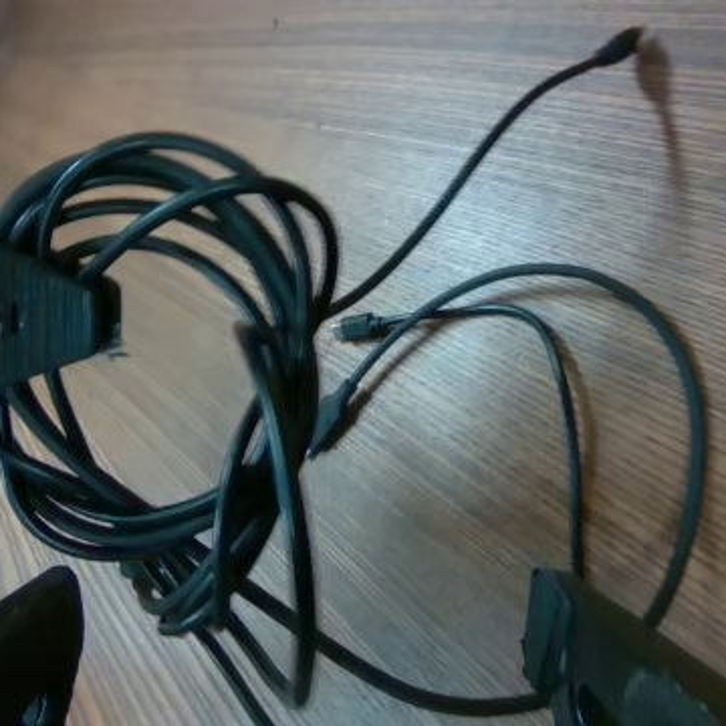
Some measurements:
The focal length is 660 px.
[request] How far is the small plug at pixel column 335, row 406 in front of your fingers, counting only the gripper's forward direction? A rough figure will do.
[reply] 7 in.
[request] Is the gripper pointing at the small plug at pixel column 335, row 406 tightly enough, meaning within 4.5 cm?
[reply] No.
